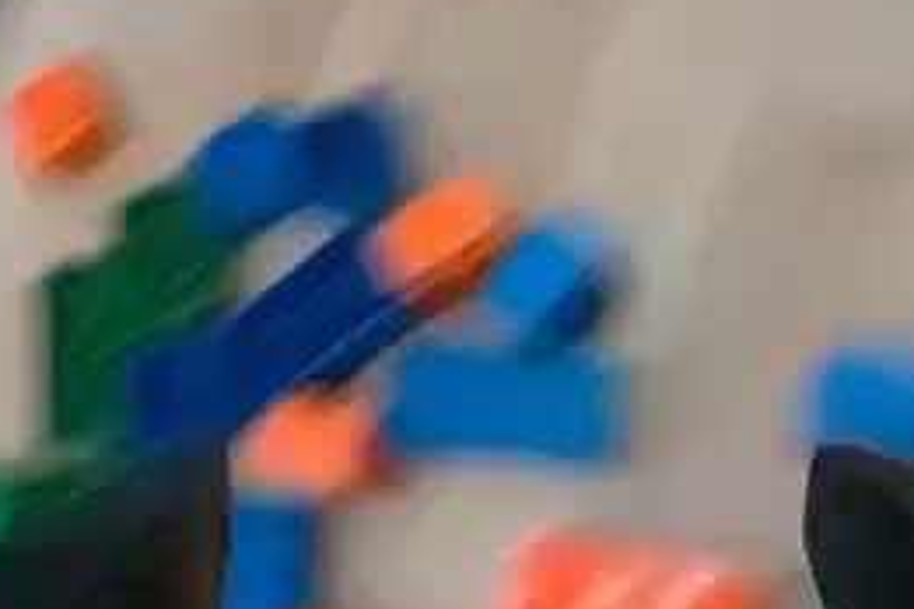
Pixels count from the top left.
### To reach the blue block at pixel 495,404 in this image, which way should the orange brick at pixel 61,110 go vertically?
down

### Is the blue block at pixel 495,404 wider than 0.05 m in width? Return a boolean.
false

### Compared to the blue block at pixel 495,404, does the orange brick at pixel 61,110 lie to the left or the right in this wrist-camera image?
left

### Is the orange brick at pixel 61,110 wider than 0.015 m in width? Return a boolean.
true

